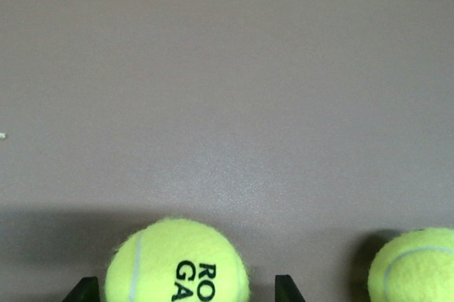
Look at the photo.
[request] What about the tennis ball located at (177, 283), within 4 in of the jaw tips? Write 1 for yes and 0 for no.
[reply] 1
